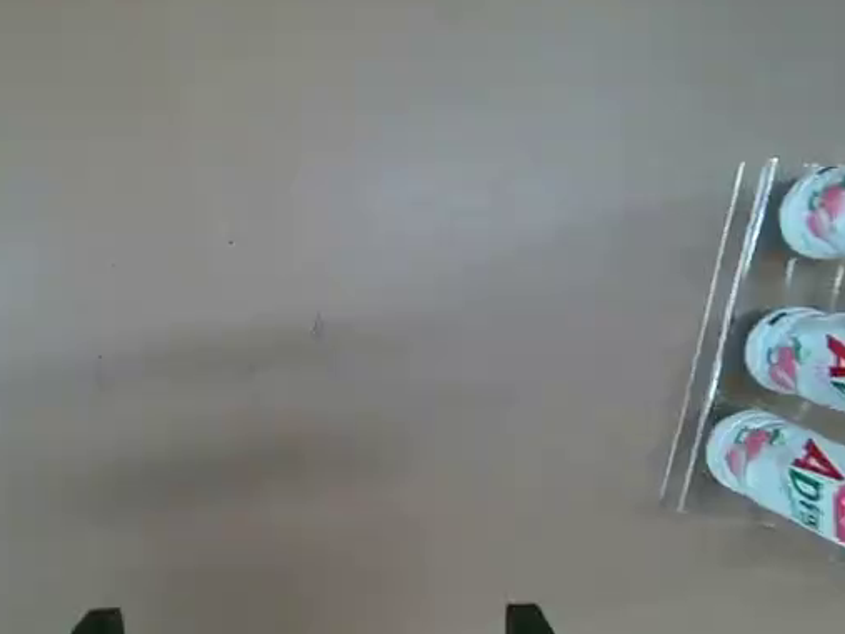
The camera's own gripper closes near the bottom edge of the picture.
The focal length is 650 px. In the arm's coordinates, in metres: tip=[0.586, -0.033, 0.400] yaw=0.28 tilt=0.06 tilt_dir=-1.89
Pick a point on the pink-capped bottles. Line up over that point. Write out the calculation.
Pink-capped bottles: pixel (834, 361)
Spot straight below the gripper: (365, 370)
Error right in the picture ≈ 0.307 m
Error up in the picture ≈ 0.023 m
Picture right, in the arm's axes = (cos(yaw), sin(yaw)) = (cos(0.28), sin(0.28)) = (0.961, 0.276)
Picture up, in the arm's axes = (-sin(yaw), cos(yaw)) = (-0.276, 0.961)
Move = error right × picture right + error up × picture up = 0.307 × (0.961, 0.276) + 0.023 × (-0.276, 0.961) = (0.289, 0.107) m
Target = tip + move = (0.586, -0.033) + (0.289, 0.107) = (0.875, 0.074) m
Length of the move = √(0.289² + 0.107²) = 0.308 m
Lined up before moving (within 0.02 m)? 0.308 ≥ 0.02, so no
